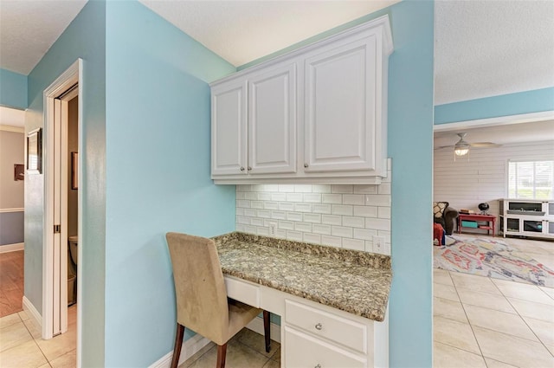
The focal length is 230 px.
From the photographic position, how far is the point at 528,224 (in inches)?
235

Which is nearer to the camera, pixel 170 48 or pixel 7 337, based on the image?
pixel 170 48

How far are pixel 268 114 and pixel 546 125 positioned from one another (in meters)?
5.72

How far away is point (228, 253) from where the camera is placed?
1949mm

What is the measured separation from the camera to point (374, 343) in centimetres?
108

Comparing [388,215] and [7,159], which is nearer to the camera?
[388,215]

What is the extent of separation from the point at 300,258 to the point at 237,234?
2.64ft

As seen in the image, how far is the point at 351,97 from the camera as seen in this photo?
1396 millimetres

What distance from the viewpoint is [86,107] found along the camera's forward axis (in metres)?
1.55

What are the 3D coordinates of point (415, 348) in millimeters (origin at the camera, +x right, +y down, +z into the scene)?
(881, 1049, 1483)

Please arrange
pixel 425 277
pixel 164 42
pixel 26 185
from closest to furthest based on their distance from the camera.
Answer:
pixel 425 277
pixel 164 42
pixel 26 185

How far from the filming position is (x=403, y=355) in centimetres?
152

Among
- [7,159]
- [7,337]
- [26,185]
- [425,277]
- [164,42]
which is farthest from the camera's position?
[7,159]

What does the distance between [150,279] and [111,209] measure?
57cm

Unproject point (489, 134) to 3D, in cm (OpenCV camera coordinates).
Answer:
(463, -107, 506)

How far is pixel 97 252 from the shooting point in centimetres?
147

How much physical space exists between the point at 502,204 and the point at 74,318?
9.18 meters

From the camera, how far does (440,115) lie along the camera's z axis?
12.1 feet

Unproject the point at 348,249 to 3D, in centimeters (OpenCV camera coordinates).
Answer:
(53, 48, 171)

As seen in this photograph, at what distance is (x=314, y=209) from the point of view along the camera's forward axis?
1.90m

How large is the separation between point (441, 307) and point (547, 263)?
3.19 metres

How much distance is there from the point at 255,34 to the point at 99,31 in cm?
106

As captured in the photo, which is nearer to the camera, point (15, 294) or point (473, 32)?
point (473, 32)
